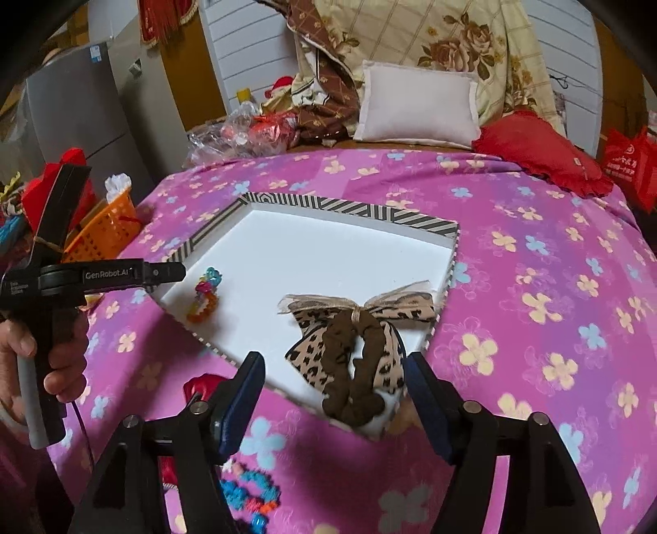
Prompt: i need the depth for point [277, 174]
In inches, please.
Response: 19.9 in

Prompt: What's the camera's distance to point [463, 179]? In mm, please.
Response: 382 mm

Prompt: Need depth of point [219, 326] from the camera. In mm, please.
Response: 250 mm

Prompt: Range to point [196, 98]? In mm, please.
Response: 890 mm

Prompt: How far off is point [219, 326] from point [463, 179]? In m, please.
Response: 0.453 m

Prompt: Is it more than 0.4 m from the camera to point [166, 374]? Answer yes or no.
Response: No

